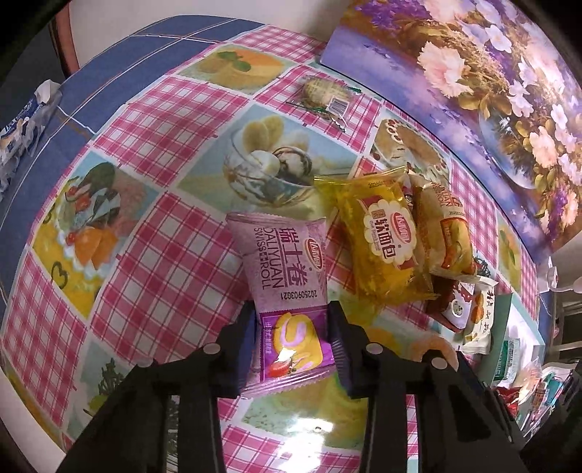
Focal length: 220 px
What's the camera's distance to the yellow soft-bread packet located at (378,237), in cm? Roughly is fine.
13
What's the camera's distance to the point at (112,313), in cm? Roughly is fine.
12
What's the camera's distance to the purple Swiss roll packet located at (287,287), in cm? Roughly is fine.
11
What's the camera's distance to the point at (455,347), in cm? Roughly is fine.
17
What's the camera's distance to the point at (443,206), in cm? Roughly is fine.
14
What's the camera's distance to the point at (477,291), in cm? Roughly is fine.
17
